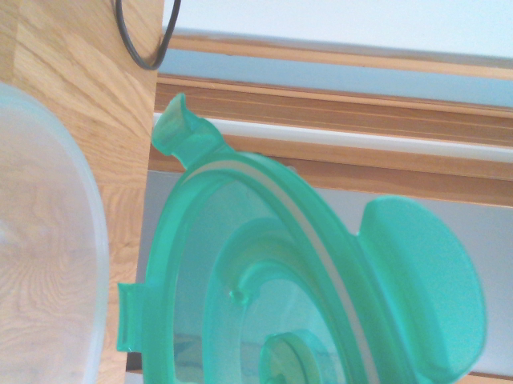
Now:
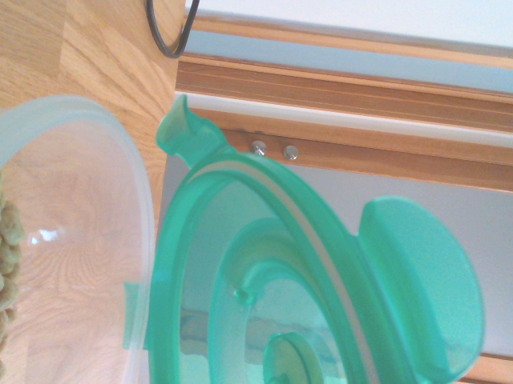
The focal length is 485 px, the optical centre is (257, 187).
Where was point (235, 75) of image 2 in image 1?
[230, 97]
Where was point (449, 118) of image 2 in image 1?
[446, 134]
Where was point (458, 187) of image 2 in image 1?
[459, 204]
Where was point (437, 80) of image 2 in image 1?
[432, 96]
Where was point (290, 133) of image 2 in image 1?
[288, 153]
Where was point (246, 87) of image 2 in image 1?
[242, 108]
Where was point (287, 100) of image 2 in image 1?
[283, 120]
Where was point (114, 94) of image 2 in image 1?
[81, 102]
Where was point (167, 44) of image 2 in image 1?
[143, 56]
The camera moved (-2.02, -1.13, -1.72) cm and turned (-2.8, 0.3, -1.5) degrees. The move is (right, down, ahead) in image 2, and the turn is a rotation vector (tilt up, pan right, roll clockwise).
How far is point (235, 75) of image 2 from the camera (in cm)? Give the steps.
In image 1: (230, 97)
Lens distortion: small
Without the rotation = (230, 97) rotated by (2.8, -0.3, 1.5) degrees = (230, 71)
Shift in x = 230 - 235 = -5 px, too small to triangulate
Estimated depth ≈ 209.0 cm
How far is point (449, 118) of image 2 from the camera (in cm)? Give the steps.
In image 1: (446, 134)
Lens distortion: small
Without the rotation = (446, 134) rotated by (2.8, -0.3, 1.5) degrees = (446, 115)
Shift in x = 446 - 449 = -3 px, too small to triangulate
Estimated depth ≈ 219.8 cm
